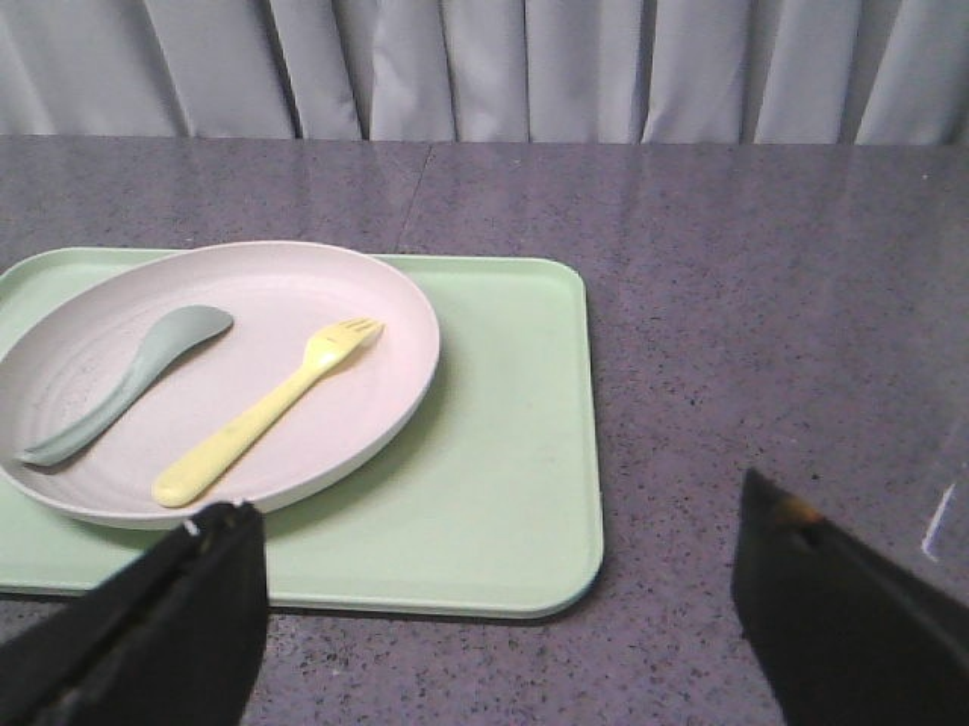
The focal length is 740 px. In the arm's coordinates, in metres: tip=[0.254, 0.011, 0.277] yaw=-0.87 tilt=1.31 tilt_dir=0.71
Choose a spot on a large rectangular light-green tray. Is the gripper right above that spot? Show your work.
Large rectangular light-green tray: pixel (473, 518)
Going straight down, the gripper lands: below the picture
Gap right in the picture ≈ -0.016 m
Gap up in the picture ≈ 0.152 m
Picture right, in the arm's axes = (cos(yaw), sin(yaw)) = (cos(-0.87), sin(-0.87)) = (0.645, -0.764)
Picture up, in the arm's axes = (-sin(yaw), cos(yaw)) = (0.764, 0.645)
Move = gap right × picture right + gap up × picture up = -0.016 × (0.645, -0.764) + 0.152 × (0.764, 0.645) = (0.106, 0.110) m
Goal = tip + move = (0.254, 0.011) + (0.106, 0.110) = (0.360, 0.121) m
Length of the move = √(0.106² + 0.110²) = 0.153 m
Lined up (within 0.02 m)? 0.153 ≥ 0.02, so no
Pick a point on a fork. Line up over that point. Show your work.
Fork: pixel (330, 344)
Going straight down, the gripper lands: below the picture
Gap right in the picture ≈ -0.095 m
Gap up in the picture ≈ 0.264 m
Picture right, in the arm's axes = (cos(yaw), sin(yaw)) = (cos(-0.87), sin(-0.87)) = (0.645, -0.764)
Picture up, in the arm's axes = (-sin(yaw), cos(yaw)) = (0.764, 0.645)
Move = gap right × picture right + gap up × picture up = -0.095 × (0.645, -0.764) + 0.264 × (0.764, 0.645) = (0.140, 0.243) m
Goal = tip + move = (0.254, 0.011) + (0.140, 0.243) = (0.394, 0.254) m
Length of the move = √(0.140² + 0.243²) = 0.280 m
Lined up before the move (within 0.02 m)? 0.280 ≥ 0.02, so no
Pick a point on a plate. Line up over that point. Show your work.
Plate: pixel (283, 288)
Going straight down, the gripper lands: below the picture
Gap right in the picture ≈ -0.134 m
Gap up in the picture ≈ 0.328 m
Picture right, in the arm's axes = (cos(yaw), sin(yaw)) = (cos(-0.87), sin(-0.87)) = (0.645, -0.764)
Picture up, in the arm's axes = (-sin(yaw), cos(yaw)) = (0.764, 0.645)
Move = gap right × picture right + gap up × picture up = -0.134 × (0.645, -0.764) + 0.328 × (0.764, 0.645) = (0.164, 0.314) m
Goal = tip + move = (0.254, 0.011) + (0.164, 0.314) = (0.418, 0.325) m
Length of the move = √(0.164² + 0.314²) = 0.354 m
Lined up before the move (within 0.02 m)? 0.354 ≥ 0.02, so no
